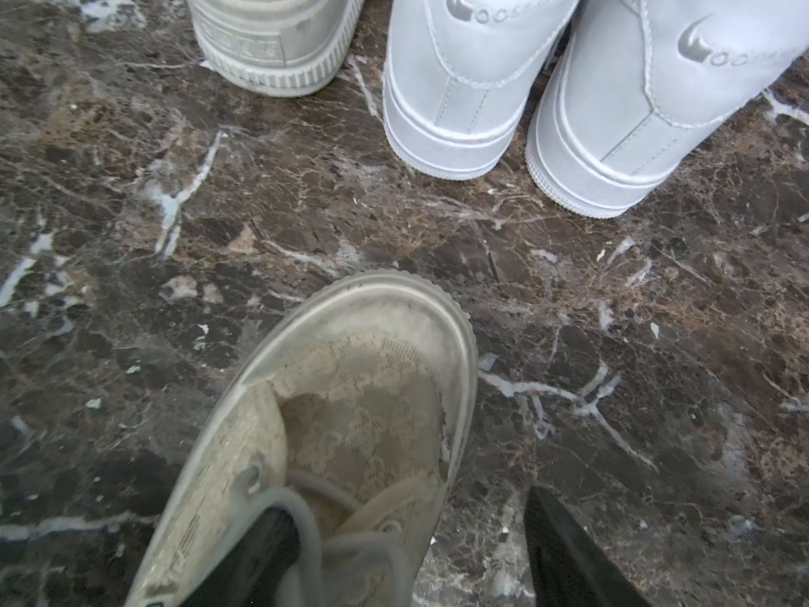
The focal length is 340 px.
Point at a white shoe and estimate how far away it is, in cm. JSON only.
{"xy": [276, 47], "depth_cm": 16.6}
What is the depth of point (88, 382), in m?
0.155
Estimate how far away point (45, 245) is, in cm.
16.4
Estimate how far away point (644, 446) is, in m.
0.181
